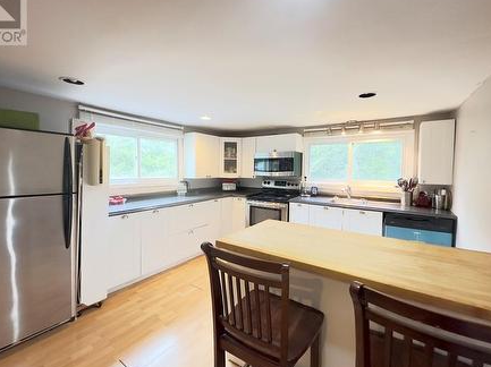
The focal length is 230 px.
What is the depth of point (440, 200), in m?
2.838
